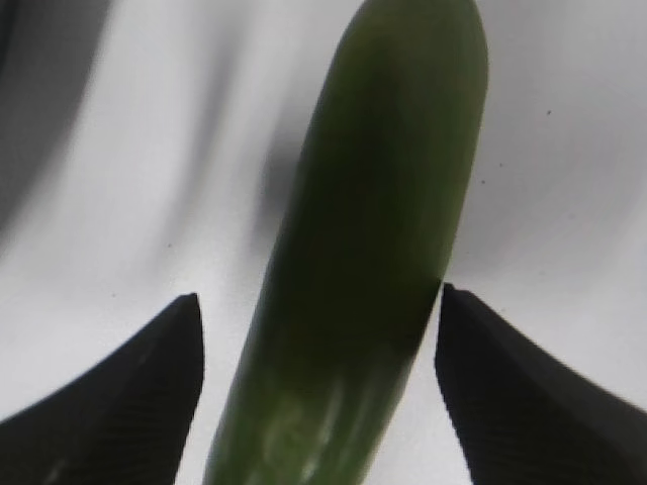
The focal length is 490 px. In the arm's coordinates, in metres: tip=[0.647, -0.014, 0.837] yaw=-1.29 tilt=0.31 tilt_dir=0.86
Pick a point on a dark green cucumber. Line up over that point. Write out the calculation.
Dark green cucumber: pixel (362, 250)
Spot straight below the gripper: (321, 328)
Offset right in the picture ≈ 0.010 m
Offset up in the picture ≈ 0.021 m
Picture right, in the arm's axes = (cos(yaw), sin(yaw)) = (cos(-1.29), sin(-1.29)) = (0.277, -0.961)
Picture up, in the arm's axes = (-sin(yaw), cos(yaw)) = (0.961, 0.277)
Move = offset right · picture right + offset up · picture up = 0.010 · (0.277, -0.961) + 0.021 · (0.961, 0.277) = (0.023, -0.004) m
Goal = tip + move = (0.647, -0.014) + (0.023, -0.004) = (0.670, -0.018) m
Distance to move = √(0.023² + (-0.004)²) = 0.023 m
Lined up before moving (within 0.02 m)? 0.023 ≥ 0.02, so no
